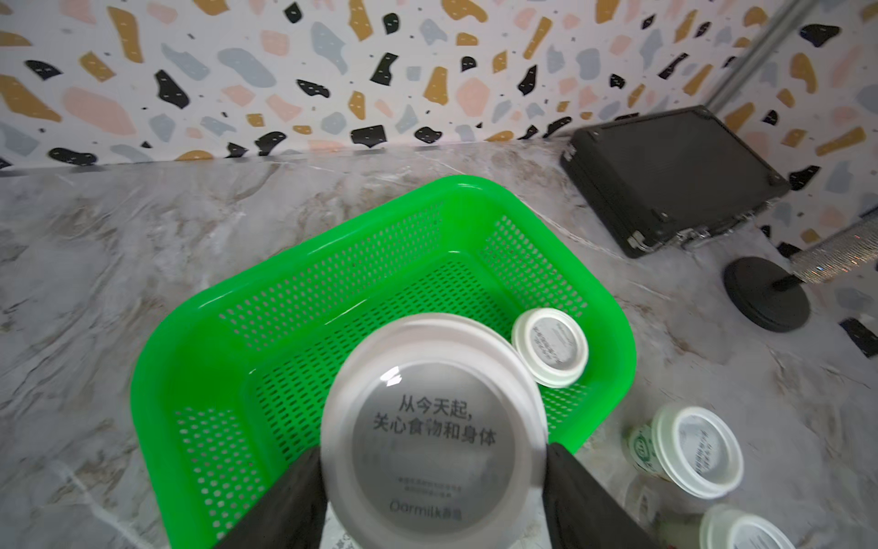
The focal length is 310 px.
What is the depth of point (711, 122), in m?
0.530
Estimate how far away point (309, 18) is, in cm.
36.1
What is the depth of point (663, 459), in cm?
26.9
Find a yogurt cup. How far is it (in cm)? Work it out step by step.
Location: (432, 441)
Opposite edges: (320, 430), (548, 430)
Size in pixels = 548 − 320 = 228 px
Physical size ≈ 6.5 cm
Distance = focal length × physical size / size in pixels = 310 × 6.5 / 228 = 8.8 cm
